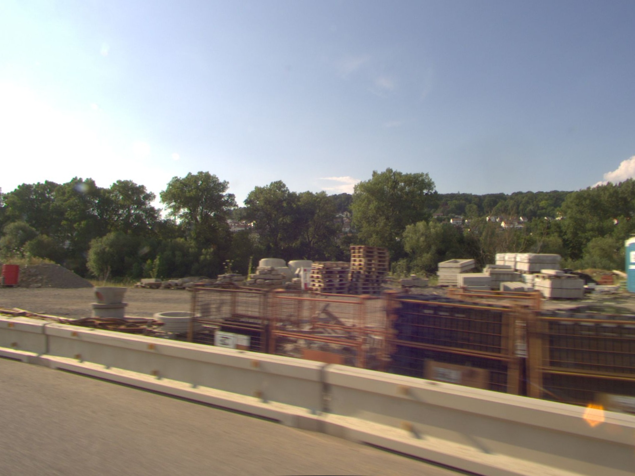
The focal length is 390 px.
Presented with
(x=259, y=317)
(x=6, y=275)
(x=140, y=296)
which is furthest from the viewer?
(x=6, y=275)

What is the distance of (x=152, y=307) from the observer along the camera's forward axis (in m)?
10.7

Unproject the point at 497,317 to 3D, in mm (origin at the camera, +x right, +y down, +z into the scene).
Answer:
(4658, 1983, 9944)

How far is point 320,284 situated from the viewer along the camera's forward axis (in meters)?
13.8

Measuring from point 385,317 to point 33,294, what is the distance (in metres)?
12.1

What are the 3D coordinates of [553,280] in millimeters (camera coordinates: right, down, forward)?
(8526, 1464, 13943)

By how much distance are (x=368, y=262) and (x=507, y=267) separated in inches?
247

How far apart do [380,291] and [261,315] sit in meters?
6.37

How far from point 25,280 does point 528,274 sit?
71.7ft

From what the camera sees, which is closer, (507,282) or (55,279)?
(507,282)

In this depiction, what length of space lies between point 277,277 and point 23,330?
10.0 meters

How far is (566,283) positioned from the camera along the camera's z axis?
45.5ft

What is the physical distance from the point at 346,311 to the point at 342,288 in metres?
4.28

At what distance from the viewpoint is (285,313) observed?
9902 millimetres

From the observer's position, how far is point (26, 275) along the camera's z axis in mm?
18909

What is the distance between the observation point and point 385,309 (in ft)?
34.9

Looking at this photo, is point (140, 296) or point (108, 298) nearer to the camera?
point (108, 298)

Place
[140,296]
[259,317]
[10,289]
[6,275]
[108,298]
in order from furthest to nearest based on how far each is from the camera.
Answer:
[6,275] > [10,289] > [140,296] > [259,317] > [108,298]

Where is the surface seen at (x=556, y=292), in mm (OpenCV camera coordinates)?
(8603, 1868, 13859)

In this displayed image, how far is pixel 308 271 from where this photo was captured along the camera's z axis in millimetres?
15227

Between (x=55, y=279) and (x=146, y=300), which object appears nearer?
(x=146, y=300)

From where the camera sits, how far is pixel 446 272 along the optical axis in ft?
56.8

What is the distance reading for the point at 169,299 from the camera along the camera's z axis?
40.2 ft
